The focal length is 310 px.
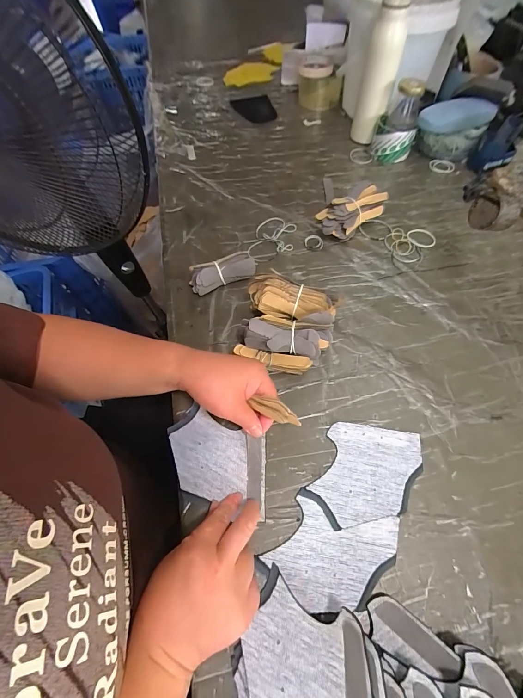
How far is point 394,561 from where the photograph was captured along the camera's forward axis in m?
0.297

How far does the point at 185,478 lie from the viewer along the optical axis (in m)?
0.334

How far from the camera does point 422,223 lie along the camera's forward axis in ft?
1.780

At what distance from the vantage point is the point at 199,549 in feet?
0.846

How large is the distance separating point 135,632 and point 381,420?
30.2 cm

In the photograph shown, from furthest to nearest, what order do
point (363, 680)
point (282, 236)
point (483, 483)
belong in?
point (282, 236), point (483, 483), point (363, 680)

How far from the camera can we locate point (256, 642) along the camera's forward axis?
0.262m

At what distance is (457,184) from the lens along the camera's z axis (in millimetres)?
587

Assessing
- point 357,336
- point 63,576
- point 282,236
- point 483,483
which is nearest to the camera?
point 63,576

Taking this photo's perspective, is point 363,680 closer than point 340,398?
Yes

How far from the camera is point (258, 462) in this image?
1.134 feet

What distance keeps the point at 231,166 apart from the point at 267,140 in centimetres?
12.5

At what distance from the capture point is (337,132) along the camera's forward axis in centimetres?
69.8

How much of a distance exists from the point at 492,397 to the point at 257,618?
1.169 ft

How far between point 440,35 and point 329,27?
315mm

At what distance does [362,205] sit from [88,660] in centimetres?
59.7

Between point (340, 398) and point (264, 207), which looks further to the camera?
point (264, 207)

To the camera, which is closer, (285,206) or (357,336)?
(357,336)

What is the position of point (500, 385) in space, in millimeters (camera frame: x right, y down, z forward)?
(307, 46, 381)

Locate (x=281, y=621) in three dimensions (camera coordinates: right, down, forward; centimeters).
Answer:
(1.8, 23.5, 26.7)

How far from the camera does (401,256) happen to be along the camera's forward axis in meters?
0.499

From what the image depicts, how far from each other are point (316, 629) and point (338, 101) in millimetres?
1014

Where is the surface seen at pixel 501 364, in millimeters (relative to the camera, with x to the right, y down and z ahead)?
(320, 19, 395)
